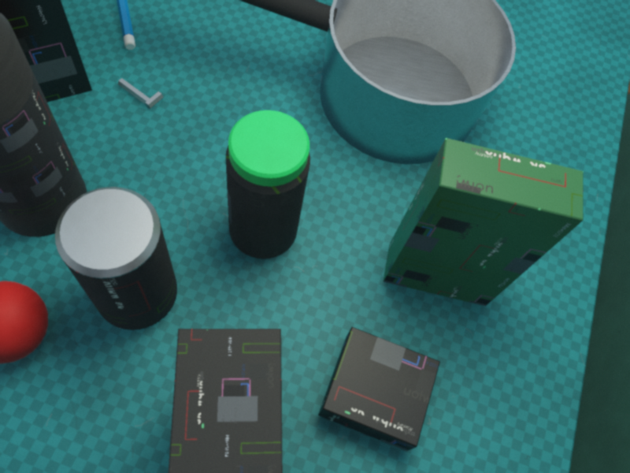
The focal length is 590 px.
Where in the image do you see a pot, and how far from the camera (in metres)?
(406, 65), 0.624 metres

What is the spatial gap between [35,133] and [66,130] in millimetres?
153

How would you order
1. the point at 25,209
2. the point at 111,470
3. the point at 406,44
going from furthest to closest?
the point at 406,44
the point at 25,209
the point at 111,470

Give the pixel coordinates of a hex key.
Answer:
(140, 94)

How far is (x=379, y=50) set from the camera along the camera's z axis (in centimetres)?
62.9

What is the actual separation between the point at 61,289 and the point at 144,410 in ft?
0.404

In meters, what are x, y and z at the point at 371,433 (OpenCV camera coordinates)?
(0.043, 0.149, 0.445)

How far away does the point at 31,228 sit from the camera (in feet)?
1.589

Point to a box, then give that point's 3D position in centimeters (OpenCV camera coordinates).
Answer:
(482, 221), at (11.3, -1.0, 39.5)

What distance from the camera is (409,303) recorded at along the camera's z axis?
51.1 cm

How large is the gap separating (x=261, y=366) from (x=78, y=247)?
145mm

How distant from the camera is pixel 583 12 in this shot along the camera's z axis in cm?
69.7

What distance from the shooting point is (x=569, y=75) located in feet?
2.133

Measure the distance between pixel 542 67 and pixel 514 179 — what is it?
13.29 inches

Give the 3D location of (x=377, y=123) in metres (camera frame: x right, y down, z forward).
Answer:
(0.056, -0.102, 0.526)

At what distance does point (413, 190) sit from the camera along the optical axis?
1.843 feet

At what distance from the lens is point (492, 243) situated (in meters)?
0.417

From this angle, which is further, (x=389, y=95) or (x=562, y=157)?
(x=562, y=157)

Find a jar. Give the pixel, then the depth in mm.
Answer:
(266,182), 397 mm

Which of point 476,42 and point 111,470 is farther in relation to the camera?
point 476,42

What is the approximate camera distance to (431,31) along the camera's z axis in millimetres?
624
